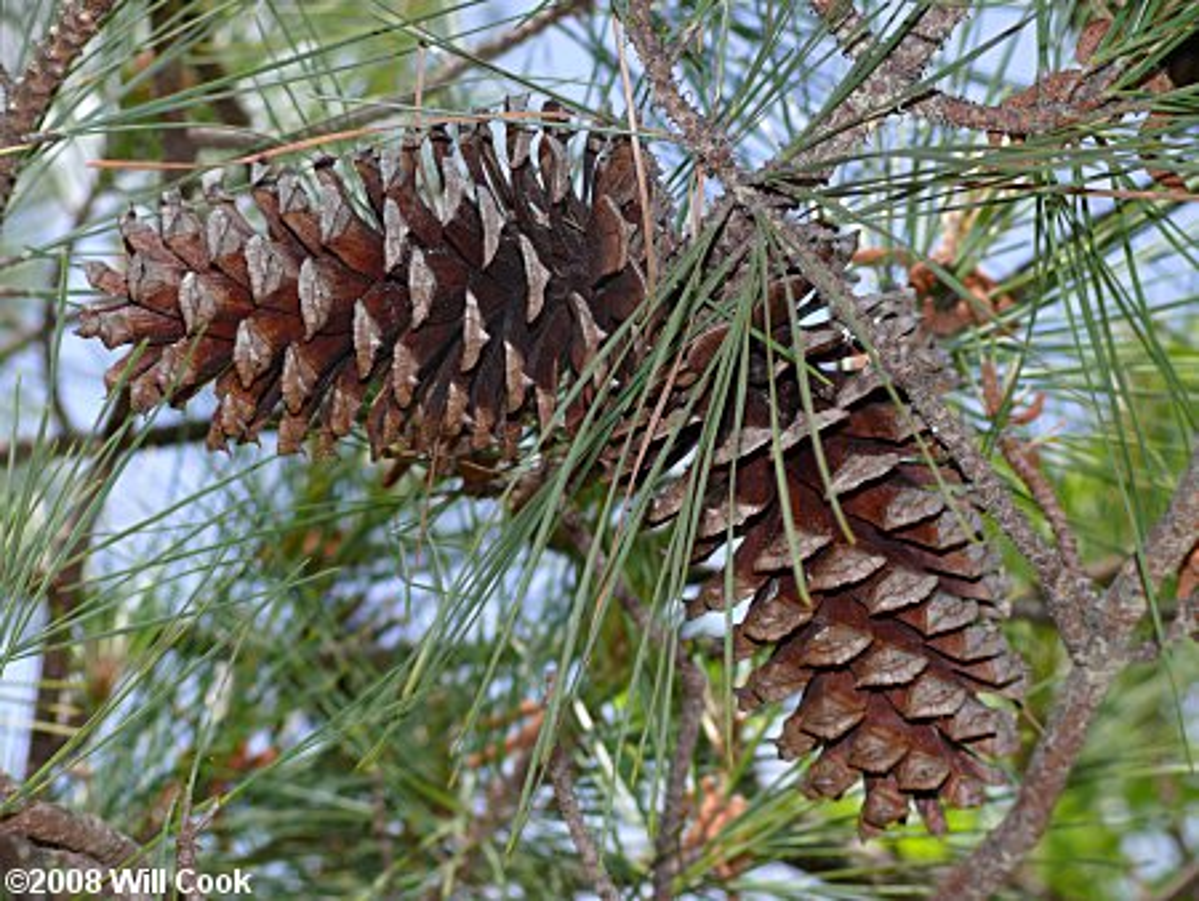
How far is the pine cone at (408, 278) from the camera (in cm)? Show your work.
Edge pixels: (79, 333), (664, 222)
Real size ≈ 11.0 cm
Size in pixels = √((664 − 79)² + (333 − 222)²) = 595 px
Focal length ≈ 3230 px
Depth = focal length × real size ÷ size in pixels = 3230 × 11.0 ÷ 595 = 59.7 cm
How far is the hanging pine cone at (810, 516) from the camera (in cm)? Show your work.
Edge pixels: (716, 324), (959, 803)
Real size ≈ 10.3 cm
Size in pixels = √((959 − 716)² + (803 − 324)²) = 537 px
Depth = focal length × real size ÷ size in pixels = 3230 × 10.3 ÷ 537 = 62.0 cm
